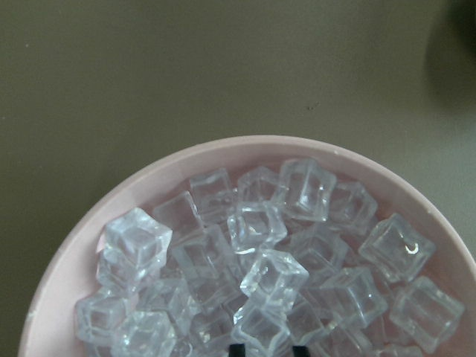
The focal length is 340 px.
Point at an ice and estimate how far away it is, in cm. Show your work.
Pixel: (428, 314)
Edge pixels: (408, 332), (444, 293)
Span in pixels = sqrt((444 - 408)^2 + (332 - 293)^2) = 53 px
Real span: about 2.6 cm
Distance from the camera = focal length * real span / span in pixels = 340 * 2.6 / 53 = 16.7 cm
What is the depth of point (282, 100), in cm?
24.9
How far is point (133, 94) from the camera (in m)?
0.244
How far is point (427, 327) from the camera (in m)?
0.160
